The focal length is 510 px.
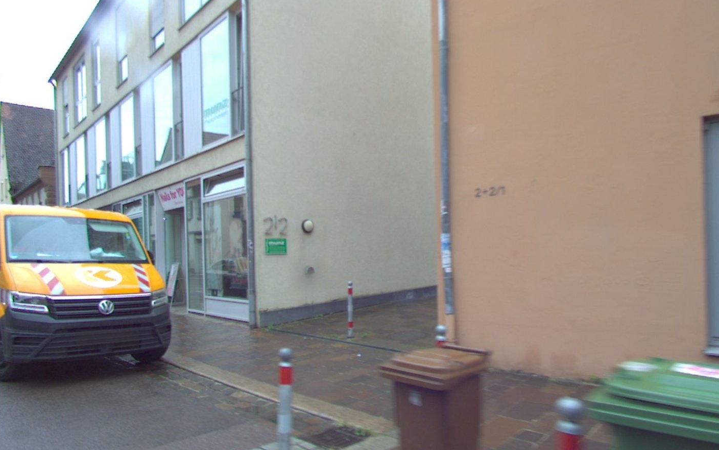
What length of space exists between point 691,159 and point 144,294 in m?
6.46

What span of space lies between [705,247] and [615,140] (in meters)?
1.36

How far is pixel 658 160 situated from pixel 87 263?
6900 millimetres

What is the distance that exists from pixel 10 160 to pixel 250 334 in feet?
113

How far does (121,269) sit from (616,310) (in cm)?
617

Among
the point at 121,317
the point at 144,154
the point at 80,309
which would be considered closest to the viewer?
the point at 80,309

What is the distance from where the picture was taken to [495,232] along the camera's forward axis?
20.5 feet

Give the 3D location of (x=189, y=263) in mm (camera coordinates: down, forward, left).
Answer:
(912, 12396, 4147)

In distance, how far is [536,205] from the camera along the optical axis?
19.4 ft

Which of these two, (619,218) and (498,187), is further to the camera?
(498,187)

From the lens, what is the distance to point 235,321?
34.0 ft

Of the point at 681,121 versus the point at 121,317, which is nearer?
the point at 681,121

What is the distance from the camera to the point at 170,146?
1307cm

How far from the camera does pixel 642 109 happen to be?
17.4ft

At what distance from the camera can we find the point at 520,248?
19.7 ft

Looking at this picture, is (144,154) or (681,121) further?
(144,154)

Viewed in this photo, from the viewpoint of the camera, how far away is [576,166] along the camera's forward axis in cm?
565

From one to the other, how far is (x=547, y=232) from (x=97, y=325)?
17.8 feet

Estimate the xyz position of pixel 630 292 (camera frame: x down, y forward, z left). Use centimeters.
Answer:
(69, 526, -282)

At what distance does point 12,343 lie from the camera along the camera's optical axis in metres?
5.92

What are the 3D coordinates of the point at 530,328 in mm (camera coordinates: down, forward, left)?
(1179, 5900, -1997)

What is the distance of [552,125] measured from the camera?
5839 millimetres

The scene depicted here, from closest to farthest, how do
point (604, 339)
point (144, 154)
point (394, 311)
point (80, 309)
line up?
point (604, 339)
point (80, 309)
point (394, 311)
point (144, 154)
